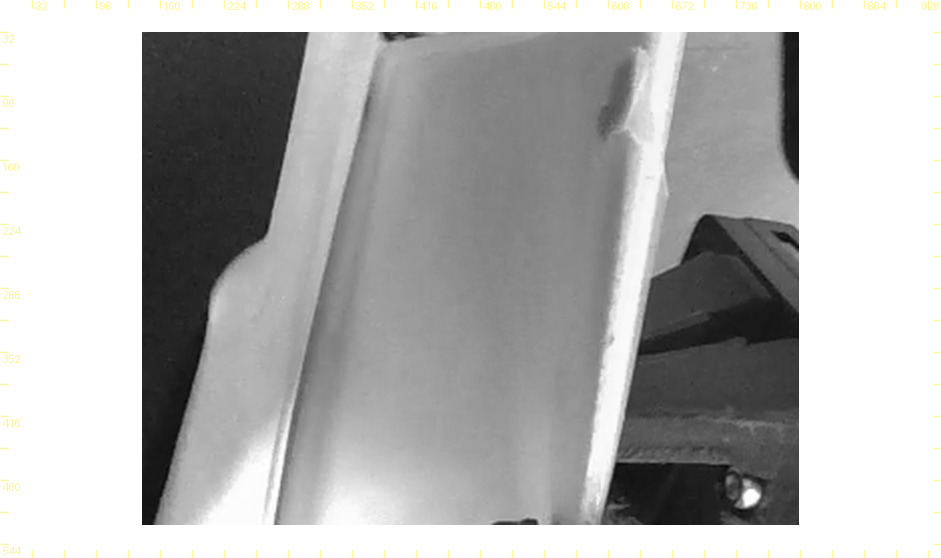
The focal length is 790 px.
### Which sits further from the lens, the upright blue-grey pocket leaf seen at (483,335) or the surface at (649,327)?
The surface at (649,327).

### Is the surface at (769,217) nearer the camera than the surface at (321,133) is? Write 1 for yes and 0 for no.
0

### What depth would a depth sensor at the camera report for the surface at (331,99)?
12.6 centimetres.

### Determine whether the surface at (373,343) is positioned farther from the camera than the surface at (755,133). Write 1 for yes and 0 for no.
0

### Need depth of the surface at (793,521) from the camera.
12.2 centimetres.

